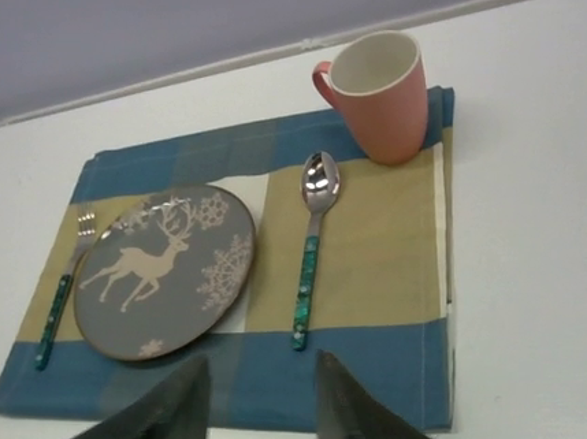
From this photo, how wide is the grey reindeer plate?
8.3 in
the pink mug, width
3.1 in
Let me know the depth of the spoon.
21.2 in
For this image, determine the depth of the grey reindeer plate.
22.7 in
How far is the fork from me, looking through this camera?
26.7 in
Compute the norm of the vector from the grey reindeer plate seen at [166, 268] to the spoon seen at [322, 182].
7.4 in
